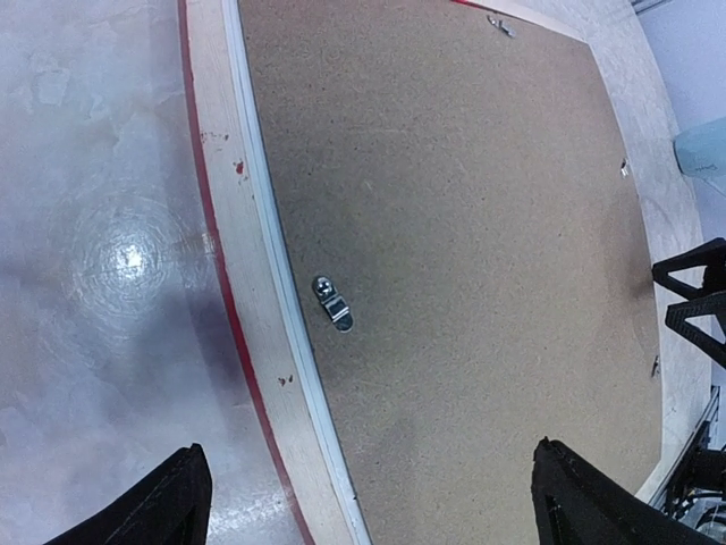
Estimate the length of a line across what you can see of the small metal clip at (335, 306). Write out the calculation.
True size ≈ 2.4 cm
Endpoints: (316, 277), (350, 329)
Apparent size = √((350 − 316)² + (329 − 277)²) = 62 px
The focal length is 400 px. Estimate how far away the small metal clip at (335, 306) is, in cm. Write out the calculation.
Depth = focal length × true size ÷ apparent size = 400 × 2.4 ÷ 62 = 15.5 cm
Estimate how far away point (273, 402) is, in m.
0.132
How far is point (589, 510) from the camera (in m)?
0.063
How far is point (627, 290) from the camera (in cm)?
27.4
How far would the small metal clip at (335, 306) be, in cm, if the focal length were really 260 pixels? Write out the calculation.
Depth = focal length × true size ÷ apparent size = 260 × 2.4 ÷ 62 = 10.1 cm
